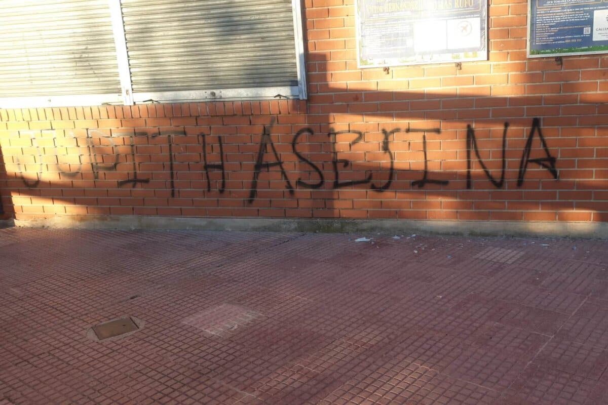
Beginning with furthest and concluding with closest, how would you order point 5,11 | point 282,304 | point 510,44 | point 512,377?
point 5,11, point 510,44, point 282,304, point 512,377

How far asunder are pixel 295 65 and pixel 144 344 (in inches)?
144

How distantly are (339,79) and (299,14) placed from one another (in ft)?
2.75

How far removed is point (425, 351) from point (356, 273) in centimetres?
164

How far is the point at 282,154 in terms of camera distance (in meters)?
6.57

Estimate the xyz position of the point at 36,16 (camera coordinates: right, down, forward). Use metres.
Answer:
(-3.42, -2.38, 6.93)

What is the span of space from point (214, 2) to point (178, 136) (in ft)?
5.54

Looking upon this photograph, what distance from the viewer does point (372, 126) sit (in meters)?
6.23

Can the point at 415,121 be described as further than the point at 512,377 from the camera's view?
Yes

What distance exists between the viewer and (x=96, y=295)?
5.08m

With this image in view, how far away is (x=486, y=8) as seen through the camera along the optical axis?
18.4 ft

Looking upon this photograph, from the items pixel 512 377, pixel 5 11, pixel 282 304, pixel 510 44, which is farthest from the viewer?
pixel 5 11

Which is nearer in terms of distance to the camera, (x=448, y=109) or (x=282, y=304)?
(x=282, y=304)

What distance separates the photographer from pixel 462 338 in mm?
3906

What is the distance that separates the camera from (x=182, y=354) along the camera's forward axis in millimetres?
3881

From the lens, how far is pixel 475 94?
584 cm

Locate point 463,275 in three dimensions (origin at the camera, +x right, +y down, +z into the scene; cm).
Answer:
(151, 69, 511)

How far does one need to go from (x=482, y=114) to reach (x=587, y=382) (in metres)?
3.32

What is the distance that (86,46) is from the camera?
6879 millimetres

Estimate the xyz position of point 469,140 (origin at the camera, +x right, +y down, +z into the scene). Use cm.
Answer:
(183, -68, 596)

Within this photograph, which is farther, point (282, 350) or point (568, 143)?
point (568, 143)

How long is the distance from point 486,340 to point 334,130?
3235 millimetres

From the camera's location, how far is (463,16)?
5688 millimetres
